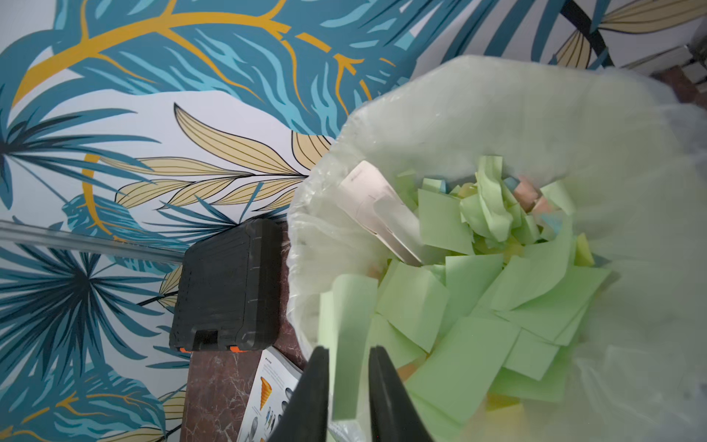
Looking at this photo, what's the depth of the point at (234,229), in meters?
Answer: 0.65 m.
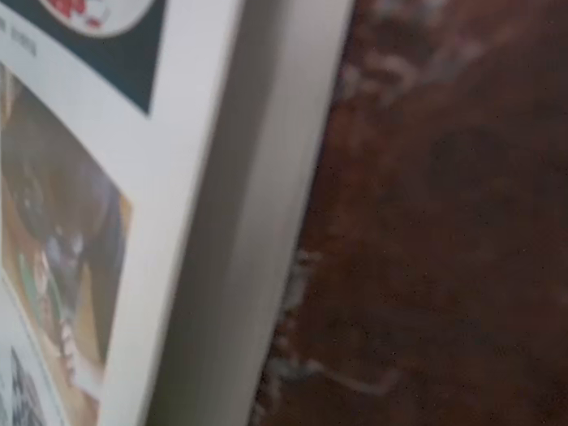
Looking at this photo, what's the depth of the point at (88,217), in meters?
Answer: 0.08 m.
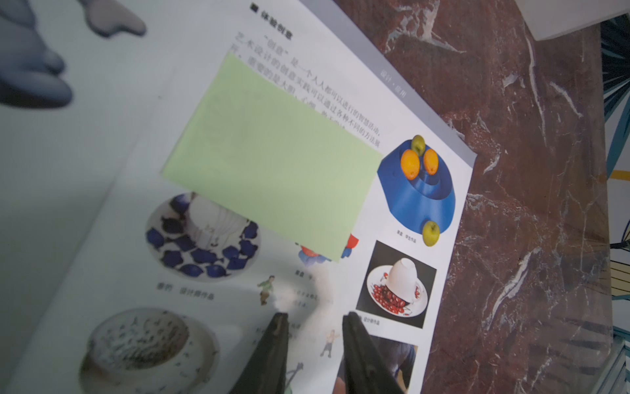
Looking at this photo, what's the depth of the point at (332,203), in meters?
Answer: 0.11 m.
